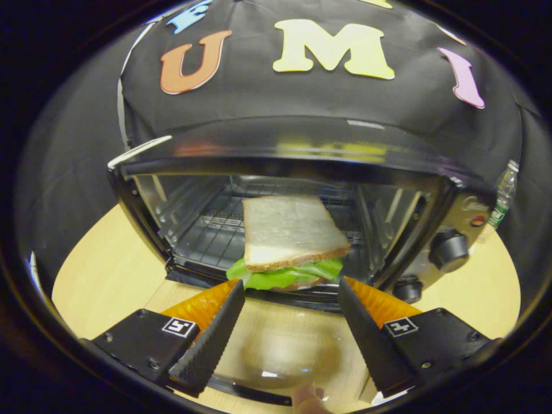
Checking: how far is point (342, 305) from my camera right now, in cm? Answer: 11.7 cm.
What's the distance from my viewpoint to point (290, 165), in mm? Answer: Depth: 105 mm.
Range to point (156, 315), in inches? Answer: Looks like 2.6 in.
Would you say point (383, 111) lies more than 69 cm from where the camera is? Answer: no
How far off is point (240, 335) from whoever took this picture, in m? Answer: That's 0.162 m.
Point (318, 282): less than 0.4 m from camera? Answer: yes
